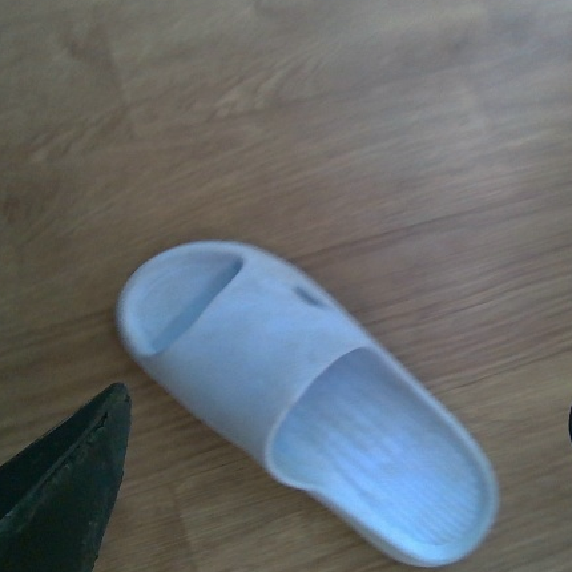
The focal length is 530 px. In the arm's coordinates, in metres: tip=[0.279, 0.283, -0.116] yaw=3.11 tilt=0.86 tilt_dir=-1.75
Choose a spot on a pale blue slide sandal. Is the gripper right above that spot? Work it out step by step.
Pale blue slide sandal: pixel (242, 333)
Going straight down, the gripper lands at: (260, 440)
Offset right in the image ~ -0.012 m
Offset up in the image ~ 0.056 m
Image right, in the arm's axes = (cos(yaw), sin(yaw)) = (cos(3.11), sin(3.11)) = (-1.000, 0.032)
Image up, in the arm's axes = (-sin(yaw), cos(yaw)) = (-0.032, -1.000)
Move = offset right * image right + offset up * image up = -0.012 * (-1.000, 0.032) + 0.056 * (-0.032, -1.000) = (0.010, -0.056) m
New position = tip + move = (0.279, 0.283) + (0.010, -0.056) = (0.289, 0.227) m
Length of the move = sqrt(0.010**2 + (-0.056)**2) = 0.057 m
Lined up (within 0.02 m)? 0.057 >= 0.02, so no
